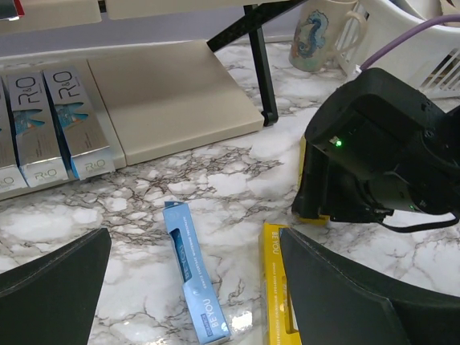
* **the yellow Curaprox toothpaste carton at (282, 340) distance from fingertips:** 22.0cm
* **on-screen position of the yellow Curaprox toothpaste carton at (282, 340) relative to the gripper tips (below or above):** below
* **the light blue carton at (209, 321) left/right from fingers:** right: 1.0cm
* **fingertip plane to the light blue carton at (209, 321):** 2.4cm
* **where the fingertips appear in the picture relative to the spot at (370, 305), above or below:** above
